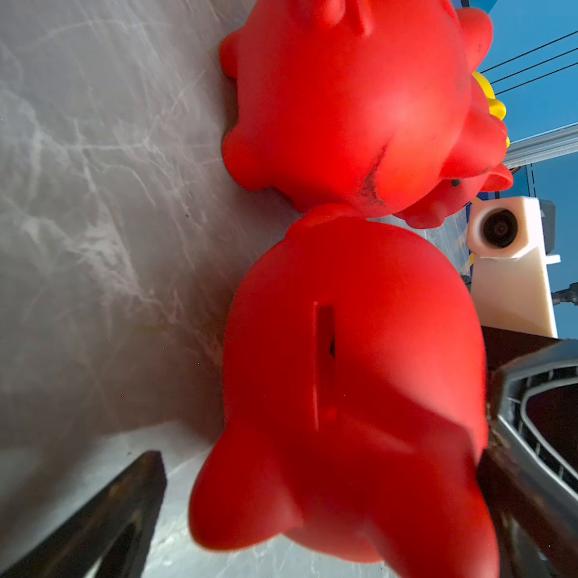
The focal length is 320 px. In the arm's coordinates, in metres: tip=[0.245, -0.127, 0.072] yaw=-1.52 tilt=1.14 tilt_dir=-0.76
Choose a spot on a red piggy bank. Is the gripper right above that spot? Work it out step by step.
Red piggy bank: pixel (340, 464)
Going straight down, the gripper lands at: (323, 467)
Error right in the image ≈ -0.009 m (measured parallel to the ground, though from here the point appears right of the landing spot)
Error up in the image ≈ 0.004 m
Image right, in the arm's axes = (cos(yaw), sin(yaw)) = (cos(-1.52), sin(-1.52)) = (0.051, -0.999)
Image up, in the arm's axes = (-sin(yaw), cos(yaw)) = (0.999, 0.051)
Move = error right × image right + error up × image up = -0.009 × (0.051, -0.999) + 0.004 × (0.999, 0.051) = (0.004, 0.009) m
Goal = tip + move = (0.245, -0.127) + (0.004, 0.009) = (0.249, -0.118) m
Length of the move = √(0.004² + 0.009²) = 0.010 m
Lined up (within 0.02 m)? 0.010 < 0.02, so yes
